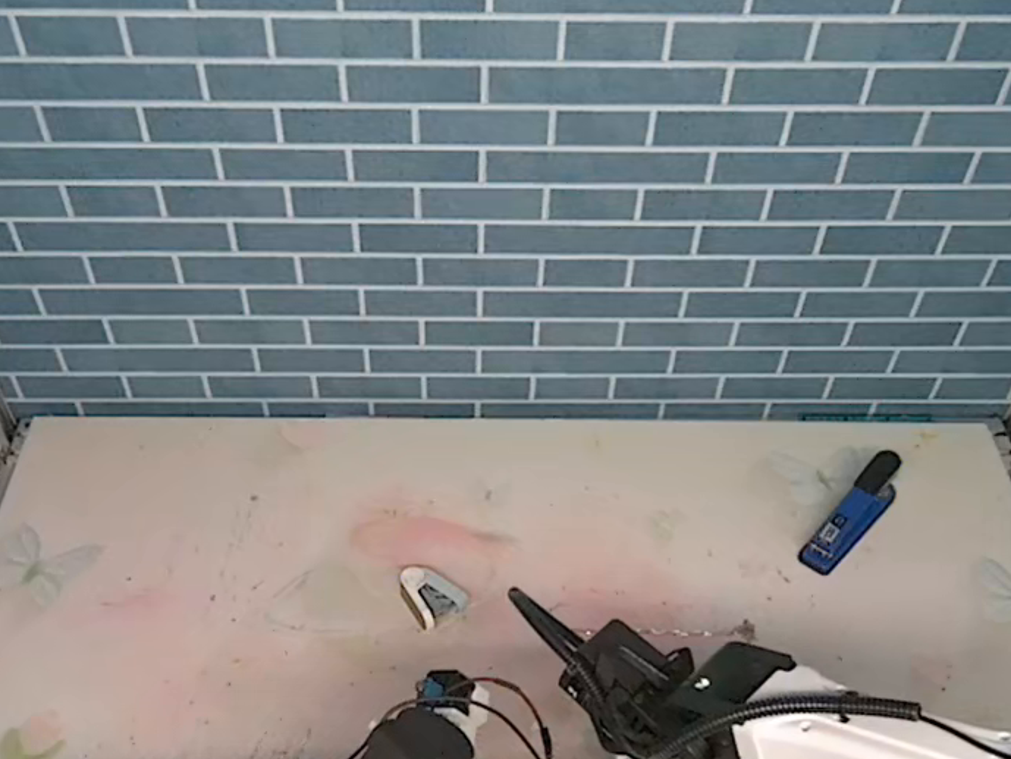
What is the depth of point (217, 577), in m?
1.098
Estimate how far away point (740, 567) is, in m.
1.121
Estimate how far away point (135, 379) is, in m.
1.226
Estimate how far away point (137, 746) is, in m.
0.981
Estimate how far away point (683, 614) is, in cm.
107.1
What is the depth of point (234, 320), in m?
1.164
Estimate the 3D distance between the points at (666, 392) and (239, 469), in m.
0.494
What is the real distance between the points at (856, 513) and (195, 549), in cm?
68.6
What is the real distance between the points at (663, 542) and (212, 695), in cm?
48.6
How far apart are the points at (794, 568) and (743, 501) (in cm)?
9.9
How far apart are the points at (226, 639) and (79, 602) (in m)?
0.157
